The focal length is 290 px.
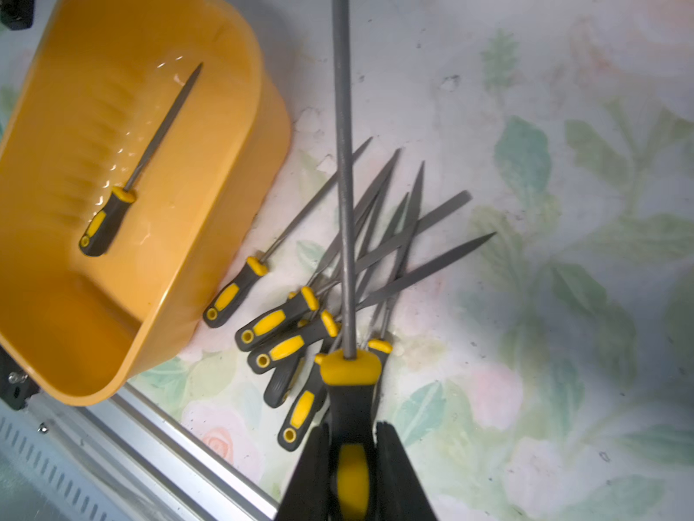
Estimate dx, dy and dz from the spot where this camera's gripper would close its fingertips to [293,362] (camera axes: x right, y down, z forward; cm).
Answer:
(-3.6, 1.3, 10.4)

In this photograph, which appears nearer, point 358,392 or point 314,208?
point 358,392

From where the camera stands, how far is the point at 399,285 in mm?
198

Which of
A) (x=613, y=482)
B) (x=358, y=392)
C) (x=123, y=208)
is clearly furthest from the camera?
(x=123, y=208)

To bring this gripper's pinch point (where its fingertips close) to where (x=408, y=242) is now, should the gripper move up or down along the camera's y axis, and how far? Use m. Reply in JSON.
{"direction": "up", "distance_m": 0.064}

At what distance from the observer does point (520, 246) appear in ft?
0.609

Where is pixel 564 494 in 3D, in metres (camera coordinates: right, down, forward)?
(0.132, 0.133, 0.177)

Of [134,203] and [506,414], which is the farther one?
[134,203]

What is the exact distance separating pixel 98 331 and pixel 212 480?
14.5cm

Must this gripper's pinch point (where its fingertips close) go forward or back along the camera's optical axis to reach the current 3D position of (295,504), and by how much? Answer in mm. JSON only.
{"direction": "back", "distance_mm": 39}

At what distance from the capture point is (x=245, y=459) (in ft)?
0.730

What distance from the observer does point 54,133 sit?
0.208 metres

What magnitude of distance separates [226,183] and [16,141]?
0.163 meters

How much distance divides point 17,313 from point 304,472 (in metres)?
0.272

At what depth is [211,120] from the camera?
233mm

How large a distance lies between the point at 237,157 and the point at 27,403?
318 millimetres

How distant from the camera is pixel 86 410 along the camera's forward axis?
0.844 ft

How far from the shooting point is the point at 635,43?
17.6 cm

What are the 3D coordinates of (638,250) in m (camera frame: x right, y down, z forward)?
(0.169, -0.005, 0.172)

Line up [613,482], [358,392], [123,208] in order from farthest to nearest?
[123,208] > [613,482] > [358,392]

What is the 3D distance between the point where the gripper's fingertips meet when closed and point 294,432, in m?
0.106

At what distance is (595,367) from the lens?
17.5 centimetres

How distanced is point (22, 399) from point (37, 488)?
8.0 cm

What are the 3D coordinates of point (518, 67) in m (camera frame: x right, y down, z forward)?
(0.109, -0.114, 0.189)

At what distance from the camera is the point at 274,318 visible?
0.192 m

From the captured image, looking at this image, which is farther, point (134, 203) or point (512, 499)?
point (134, 203)

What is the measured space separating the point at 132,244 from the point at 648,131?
0.367m
